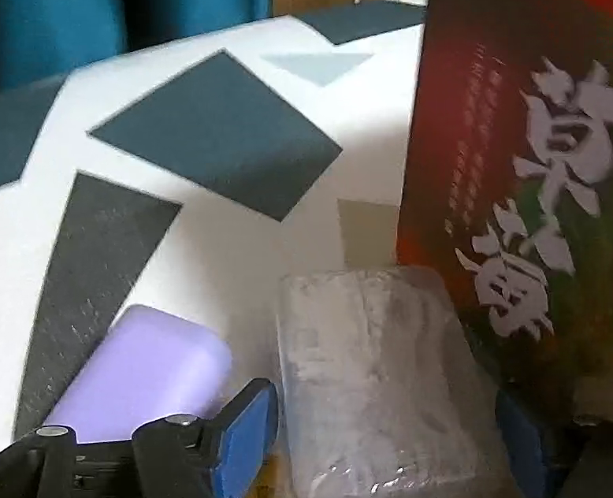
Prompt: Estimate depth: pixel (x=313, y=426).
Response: 0.129 m.

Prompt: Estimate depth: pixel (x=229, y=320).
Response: 0.197 m.

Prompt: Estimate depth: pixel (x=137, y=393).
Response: 0.149 m.

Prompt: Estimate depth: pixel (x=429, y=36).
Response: 0.148 m.

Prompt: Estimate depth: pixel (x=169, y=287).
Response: 0.207 m.

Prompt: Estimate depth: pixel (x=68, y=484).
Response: 0.078 m.

